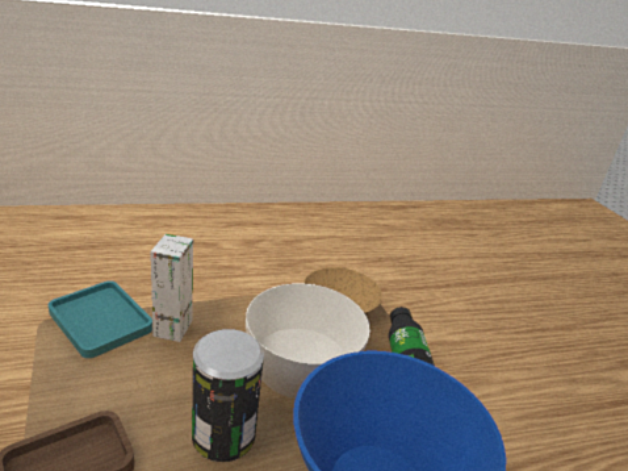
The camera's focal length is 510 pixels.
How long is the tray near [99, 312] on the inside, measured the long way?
approximately 11 cm

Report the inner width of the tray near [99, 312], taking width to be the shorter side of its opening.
approximately 9 cm

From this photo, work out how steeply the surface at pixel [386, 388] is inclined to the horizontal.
approximately 65°

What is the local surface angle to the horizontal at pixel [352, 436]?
approximately 59°

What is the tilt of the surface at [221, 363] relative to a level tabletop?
approximately 1°

